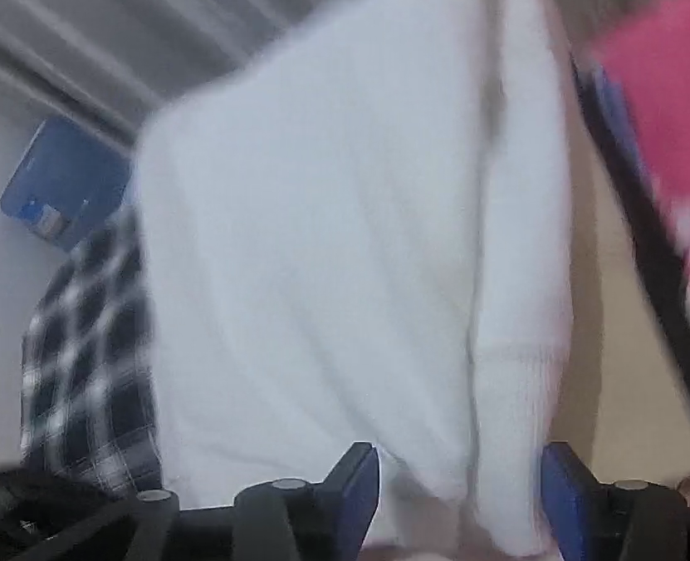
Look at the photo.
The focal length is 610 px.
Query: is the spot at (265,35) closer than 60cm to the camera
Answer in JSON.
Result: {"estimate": false}
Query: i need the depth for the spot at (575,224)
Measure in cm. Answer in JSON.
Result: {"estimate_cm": 19.4}
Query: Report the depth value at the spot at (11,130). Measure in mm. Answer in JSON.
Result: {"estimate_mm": 1424}
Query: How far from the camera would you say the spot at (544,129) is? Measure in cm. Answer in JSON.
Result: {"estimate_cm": 21.1}
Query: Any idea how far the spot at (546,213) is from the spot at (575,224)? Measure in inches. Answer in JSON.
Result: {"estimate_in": 0.4}
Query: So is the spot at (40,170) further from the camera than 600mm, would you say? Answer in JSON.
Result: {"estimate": true}
